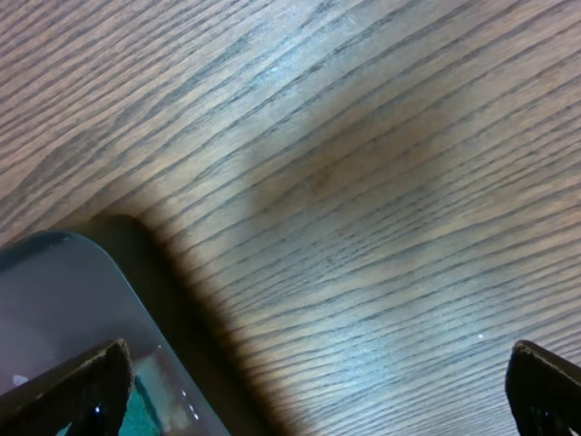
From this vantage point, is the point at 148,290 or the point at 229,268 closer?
the point at 148,290

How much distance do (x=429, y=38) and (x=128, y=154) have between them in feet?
0.486

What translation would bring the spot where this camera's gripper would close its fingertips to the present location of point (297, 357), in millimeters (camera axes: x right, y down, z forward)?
(-2, 44, 126)

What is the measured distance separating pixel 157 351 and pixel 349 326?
0.354 feet

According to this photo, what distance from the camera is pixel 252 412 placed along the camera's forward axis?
226mm

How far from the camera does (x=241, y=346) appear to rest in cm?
22.3

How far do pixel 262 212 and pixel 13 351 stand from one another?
0.172m

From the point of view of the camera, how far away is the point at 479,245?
0.615 ft

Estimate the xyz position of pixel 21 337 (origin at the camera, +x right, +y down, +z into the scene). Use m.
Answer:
(-0.154, 0.068, 0.234)

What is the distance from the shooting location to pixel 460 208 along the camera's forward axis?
0.183 meters

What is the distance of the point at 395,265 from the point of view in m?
0.196

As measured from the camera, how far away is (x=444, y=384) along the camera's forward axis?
0.215 m

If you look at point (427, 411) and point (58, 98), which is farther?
point (427, 411)

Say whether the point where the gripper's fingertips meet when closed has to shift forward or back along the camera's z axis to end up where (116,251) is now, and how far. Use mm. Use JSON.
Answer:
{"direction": "forward", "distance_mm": 76}

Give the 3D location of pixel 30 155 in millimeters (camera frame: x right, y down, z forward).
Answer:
(-128, -31, 202)

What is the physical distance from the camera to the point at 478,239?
187 mm

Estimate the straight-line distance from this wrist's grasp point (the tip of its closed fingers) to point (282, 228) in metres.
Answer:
0.107

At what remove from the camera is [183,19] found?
0.567 feet

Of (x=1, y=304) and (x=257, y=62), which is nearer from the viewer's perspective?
(x=257, y=62)

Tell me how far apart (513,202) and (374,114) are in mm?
79

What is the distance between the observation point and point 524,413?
8.4 cm

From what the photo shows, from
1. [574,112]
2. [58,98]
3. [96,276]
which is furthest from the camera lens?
[96,276]

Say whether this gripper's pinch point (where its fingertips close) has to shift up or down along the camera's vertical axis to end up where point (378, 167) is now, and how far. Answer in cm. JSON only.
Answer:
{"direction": "up", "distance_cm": 5.8}

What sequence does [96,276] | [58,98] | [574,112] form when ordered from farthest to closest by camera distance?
[96,276] → [58,98] → [574,112]

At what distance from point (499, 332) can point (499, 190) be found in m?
0.078

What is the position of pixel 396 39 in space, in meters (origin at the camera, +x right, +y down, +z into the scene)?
(0.045, -0.076, 0.164)

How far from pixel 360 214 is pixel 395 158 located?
3.2cm
